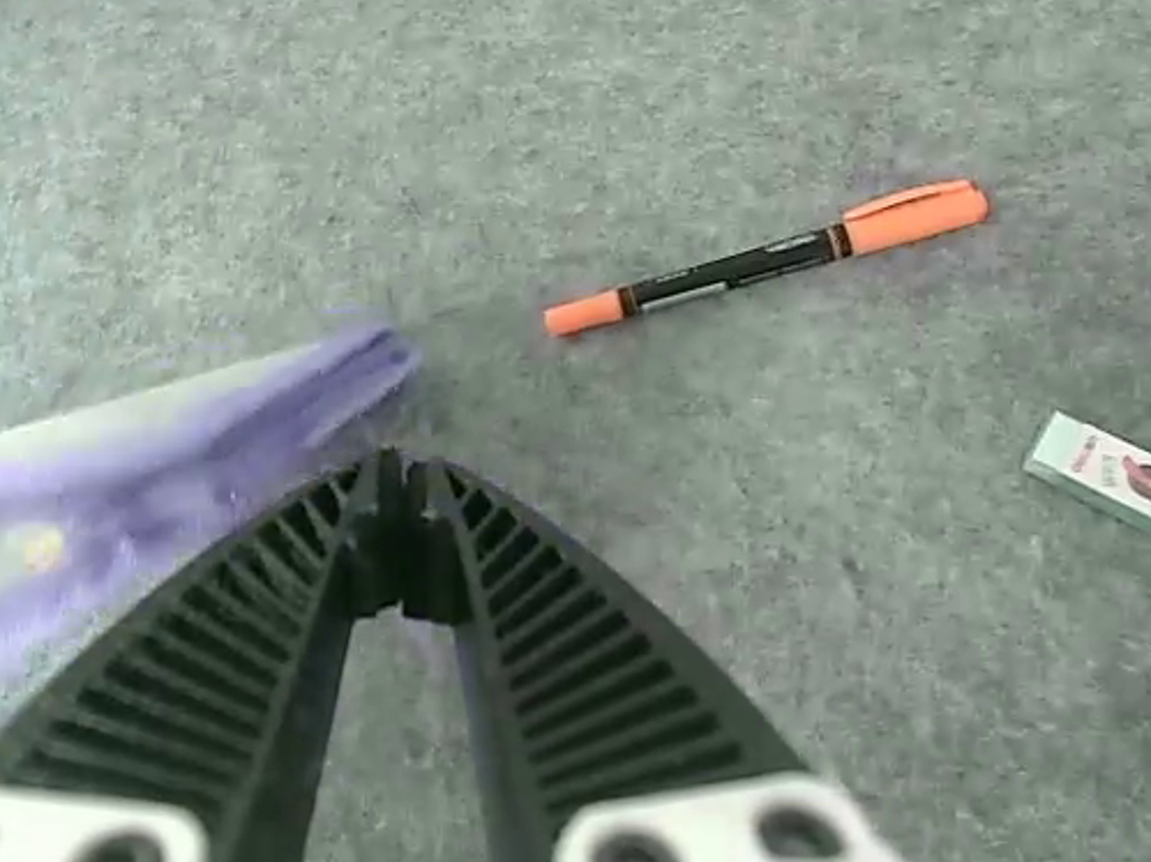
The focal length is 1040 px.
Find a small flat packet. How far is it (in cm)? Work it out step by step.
Pixel: (1115, 478)
Opposite edges: (1112, 512), (1140, 449)
Span in the image = √((1140 - 1112)² + (512 - 449)²) = 69 px
Real span ≈ 1.9 cm
Depth = focal length × real span / span in the image = 1040 × 1.9 / 69 = 28.6 cm
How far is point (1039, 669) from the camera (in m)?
0.282
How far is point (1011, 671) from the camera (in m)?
0.283
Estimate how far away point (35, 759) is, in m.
0.082
